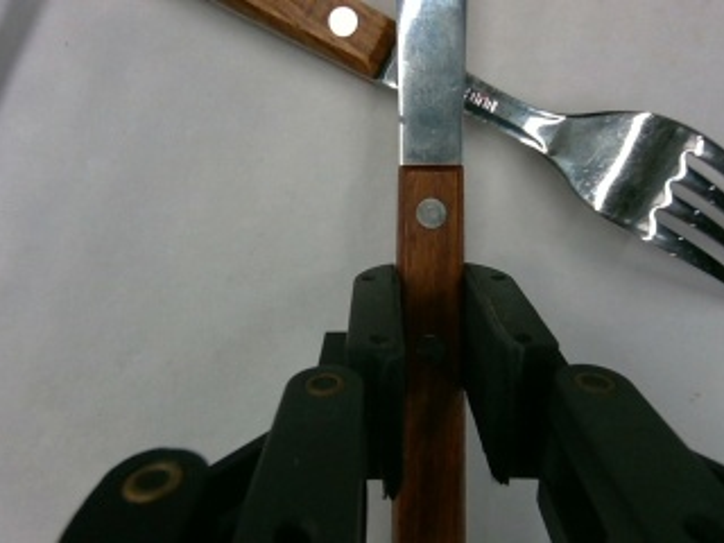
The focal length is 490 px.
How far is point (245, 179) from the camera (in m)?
0.12
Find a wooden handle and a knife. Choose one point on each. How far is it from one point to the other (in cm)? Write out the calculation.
Wooden handle: at (367, 55), depth: about 9.9 cm
Knife: at (431, 501), depth: about 8.9 cm
Difference in the image plane: about 8.6 cm
Depth difference = 9.9 - 8.9 = 1.0 cm
Total distance = sqrt(difference in the image plane^2 + depth difference^2) = sqrt(8.6^2 + 1.0^2) = 8.7 cm
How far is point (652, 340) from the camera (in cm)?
11.8
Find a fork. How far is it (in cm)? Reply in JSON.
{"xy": [627, 154], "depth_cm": 10.2}
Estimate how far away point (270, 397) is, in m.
0.12
